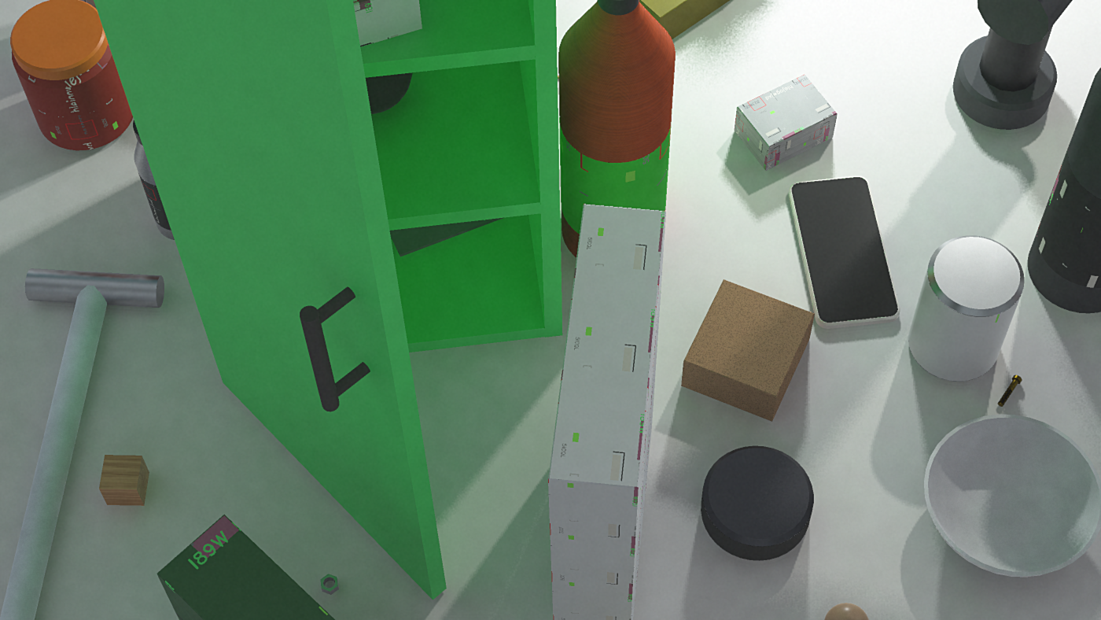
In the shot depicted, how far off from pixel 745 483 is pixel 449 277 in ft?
1.016

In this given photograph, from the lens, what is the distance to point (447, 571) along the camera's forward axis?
1.442 meters

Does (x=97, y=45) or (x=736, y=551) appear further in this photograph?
(x=97, y=45)

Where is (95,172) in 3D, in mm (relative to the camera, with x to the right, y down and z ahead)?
(-398, -120, 1643)

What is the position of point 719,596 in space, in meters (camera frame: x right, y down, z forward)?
(0.128, 0.218, 1.428)

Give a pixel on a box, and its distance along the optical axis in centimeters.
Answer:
(747, 349), 149.1 centimeters

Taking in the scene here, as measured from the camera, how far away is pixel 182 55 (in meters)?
1.056

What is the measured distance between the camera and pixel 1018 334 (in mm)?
1543

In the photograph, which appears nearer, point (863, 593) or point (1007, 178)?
point (863, 593)

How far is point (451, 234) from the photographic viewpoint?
5.190ft

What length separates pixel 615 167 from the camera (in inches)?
57.24

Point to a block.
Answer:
[124, 480]

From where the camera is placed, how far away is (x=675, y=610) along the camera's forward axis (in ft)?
4.668

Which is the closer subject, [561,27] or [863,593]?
[863,593]

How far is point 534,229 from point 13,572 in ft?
1.589

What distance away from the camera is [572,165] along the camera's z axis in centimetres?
147.9

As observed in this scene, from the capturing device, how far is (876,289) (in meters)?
1.559

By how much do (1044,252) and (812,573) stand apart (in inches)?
13.12

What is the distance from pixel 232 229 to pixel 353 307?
0.144 metres
